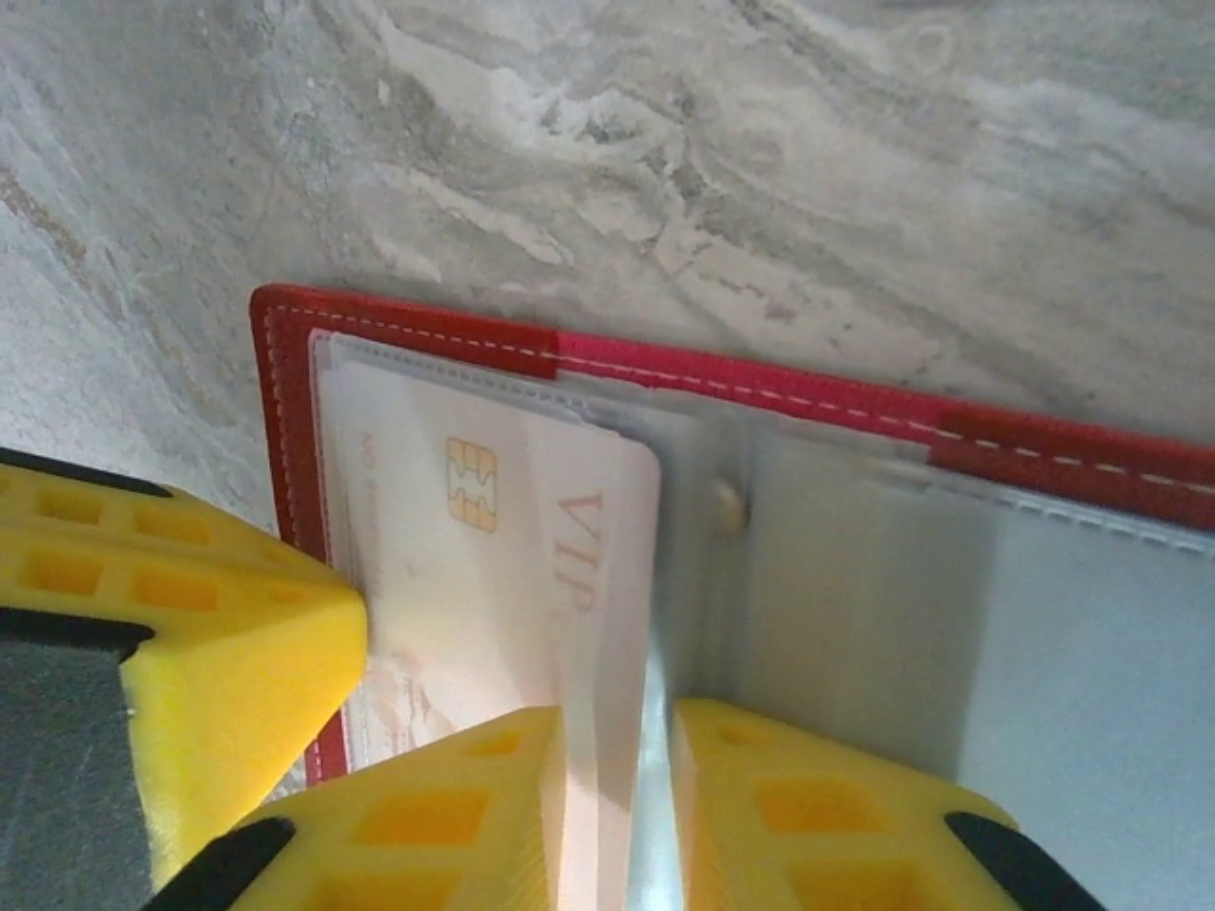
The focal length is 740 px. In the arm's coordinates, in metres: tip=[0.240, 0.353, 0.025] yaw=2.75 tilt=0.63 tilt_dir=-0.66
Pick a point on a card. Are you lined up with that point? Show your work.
Card: pixel (490, 517)
Where the gripper would land if it went straight down: (631, 725)
Offset right in the image ≈ -0.022 m
Offset up in the image ≈ 0.024 m
Image right, in the arm's axes = (cos(yaw), sin(yaw)) = (cos(2.75), sin(2.75)) = (-0.924, 0.382)
Image up, in the arm's axes = (-sin(yaw), cos(yaw)) = (-0.382, -0.924)
Move = offset right * image right + offset up * image up = -0.022 * (-0.924, 0.382) + 0.024 * (-0.382, -0.924) = (0.011, -0.031) m
Goal = tip + move = (0.240, 0.353) + (0.011, -0.031) = (0.251, 0.322) m
Length of the move = sqrt(0.011^2 + (-0.031)^2) = 0.033 m
Lined up (within 0.02 m)? 0.033 >= 0.02, so no
